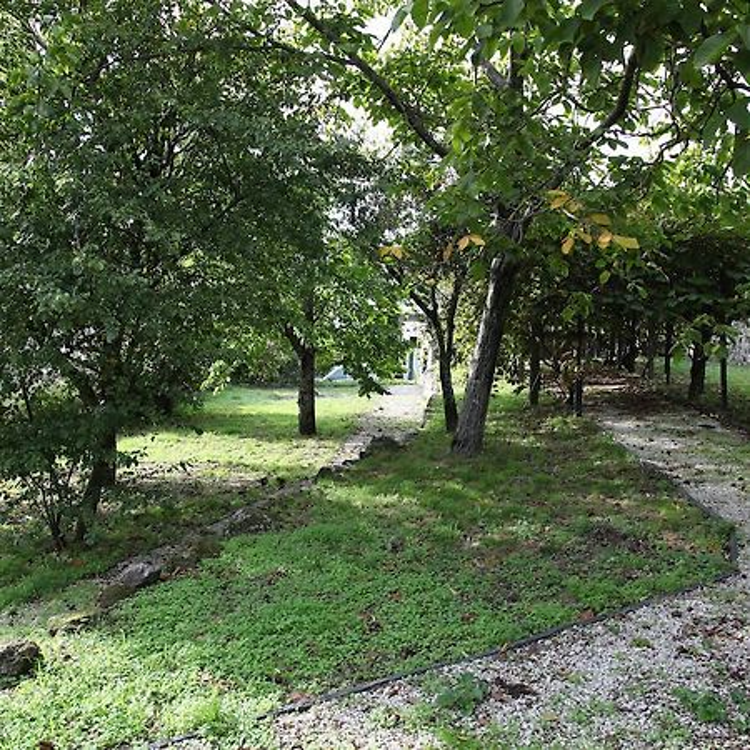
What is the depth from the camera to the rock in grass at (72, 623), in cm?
443.0
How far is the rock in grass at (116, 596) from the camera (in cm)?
481.6
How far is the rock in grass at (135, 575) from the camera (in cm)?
501.2
